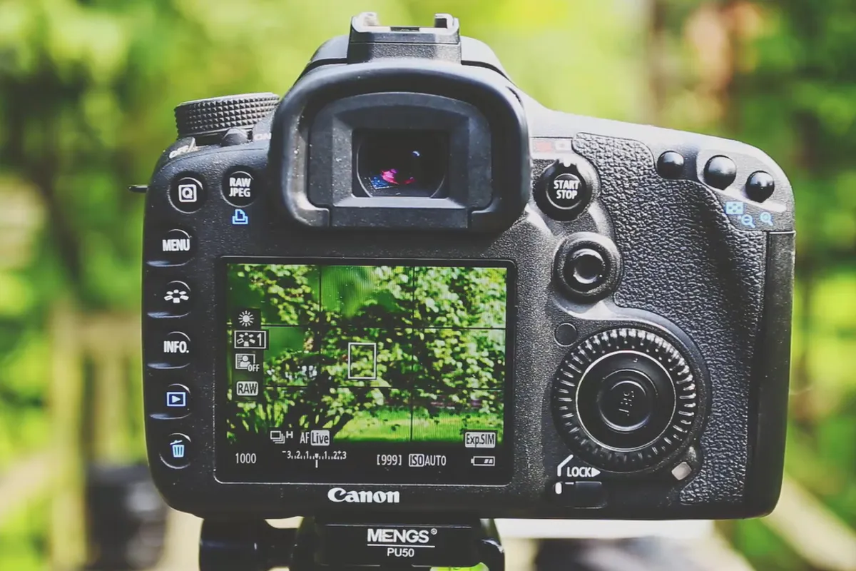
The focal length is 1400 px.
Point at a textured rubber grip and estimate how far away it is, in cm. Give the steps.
Location: (689, 292)
Edge pixels: (635, 141), (743, 498)
Size in the image = sqrt((743 - 635)^2 + (498 - 141)^2) = 373 px
Actual size ≈ 8.5 cm
Depth = focal length * actual size / size in the image = 1400 * 8.5 / 373 = 31.9 cm
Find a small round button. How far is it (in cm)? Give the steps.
Location: (587, 266)
Edge pixels: (571, 297), (603, 236)
Size in the image = sqrt((603 - 571)^2 + (297 - 236)^2) = 69 px
Actual size ≈ 1.5 cm
Depth = focal length * actual size / size in the image = 1400 * 1.5 / 69 = 30.4 cm
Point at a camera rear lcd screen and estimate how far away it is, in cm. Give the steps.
Location: (365, 374)
Edge pixels: (227, 374), (506, 372)
Size in the image = sqrt((506 - 227)^2 + (374 - 372)^2) = 279 px
Actual size ≈ 6.2 cm
Depth = focal length * actual size / size in the image = 1400 * 6.2 / 279 = 31.1 cm
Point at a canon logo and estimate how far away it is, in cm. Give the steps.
Location: (363, 497)
Edge pixels: (327, 494), (401, 497)
Size in the image = sqrt((401 - 327)^2 + (497 - 494)^2) = 74 px
Actual size ≈ 1.7 cm
Depth = focal length * actual size / size in the image = 1400 * 1.7 / 74 = 32.2 cm
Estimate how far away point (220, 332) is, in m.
0.312
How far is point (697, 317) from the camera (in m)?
0.320
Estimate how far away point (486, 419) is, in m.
0.314
